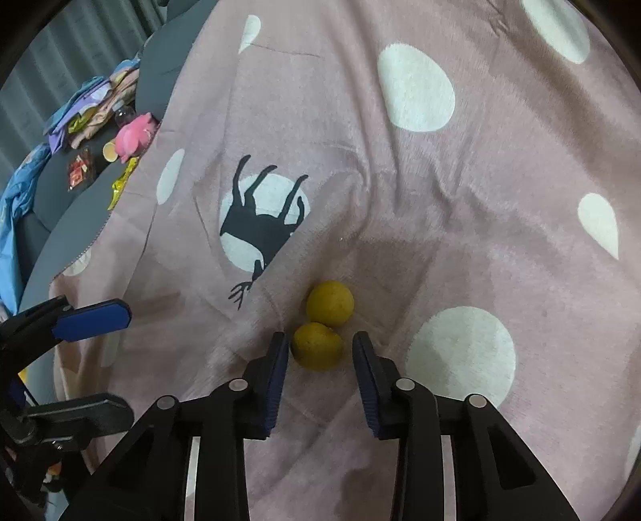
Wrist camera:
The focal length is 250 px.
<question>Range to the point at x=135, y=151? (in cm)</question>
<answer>39.0 centimetres.</answer>
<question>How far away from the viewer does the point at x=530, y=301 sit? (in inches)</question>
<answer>4.6 inches.</answer>
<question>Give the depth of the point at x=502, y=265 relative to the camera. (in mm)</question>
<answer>132 millimetres.</answer>
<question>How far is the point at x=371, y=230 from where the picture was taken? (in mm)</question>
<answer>167 millimetres.</answer>
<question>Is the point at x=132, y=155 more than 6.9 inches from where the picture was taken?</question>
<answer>Yes.</answer>
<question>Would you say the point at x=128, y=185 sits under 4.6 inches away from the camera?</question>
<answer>No.</answer>
